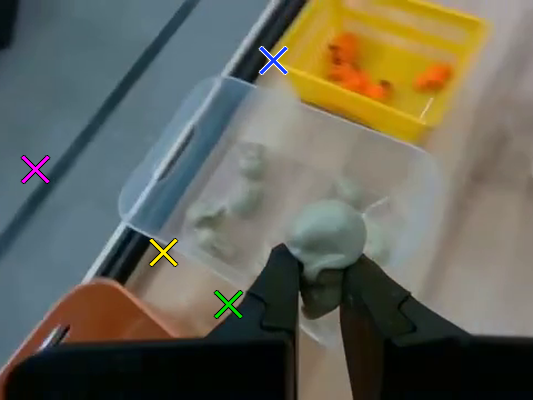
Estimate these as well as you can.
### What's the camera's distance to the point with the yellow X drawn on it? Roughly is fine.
About 34 centimeters

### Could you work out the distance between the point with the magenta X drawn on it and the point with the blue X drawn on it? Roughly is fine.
About 163 centimeters

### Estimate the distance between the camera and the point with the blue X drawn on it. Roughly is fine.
About 32 centimeters

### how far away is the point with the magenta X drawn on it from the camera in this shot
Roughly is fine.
About 160 centimeters

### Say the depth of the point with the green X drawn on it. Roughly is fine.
About 31 centimeters

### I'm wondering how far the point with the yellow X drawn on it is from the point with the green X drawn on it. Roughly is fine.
About 8 centimeters

